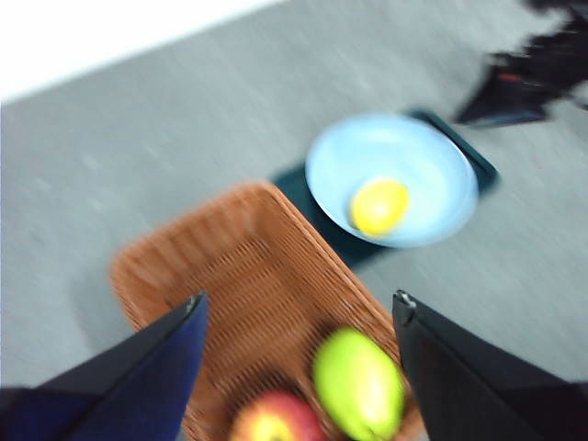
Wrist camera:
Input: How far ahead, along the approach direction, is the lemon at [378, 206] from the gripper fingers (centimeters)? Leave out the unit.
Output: 33.5
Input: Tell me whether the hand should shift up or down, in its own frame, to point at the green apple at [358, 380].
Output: down
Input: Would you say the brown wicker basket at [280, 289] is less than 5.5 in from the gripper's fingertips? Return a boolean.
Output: false
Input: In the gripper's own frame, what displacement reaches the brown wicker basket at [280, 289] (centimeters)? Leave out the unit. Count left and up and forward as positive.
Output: 2.2, -15.9, 28.7
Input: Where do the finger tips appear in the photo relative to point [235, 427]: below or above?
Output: above
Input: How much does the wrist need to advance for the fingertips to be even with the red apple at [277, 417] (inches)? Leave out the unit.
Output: 5.3
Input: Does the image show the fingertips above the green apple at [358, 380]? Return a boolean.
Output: true
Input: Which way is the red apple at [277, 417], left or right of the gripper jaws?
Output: left
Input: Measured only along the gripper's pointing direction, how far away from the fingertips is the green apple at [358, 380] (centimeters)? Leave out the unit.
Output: 15.2
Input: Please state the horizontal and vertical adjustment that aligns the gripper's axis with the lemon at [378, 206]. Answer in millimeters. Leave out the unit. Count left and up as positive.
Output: -89, -78
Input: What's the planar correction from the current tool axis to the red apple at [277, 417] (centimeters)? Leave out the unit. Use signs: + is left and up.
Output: 1.8, -18.3
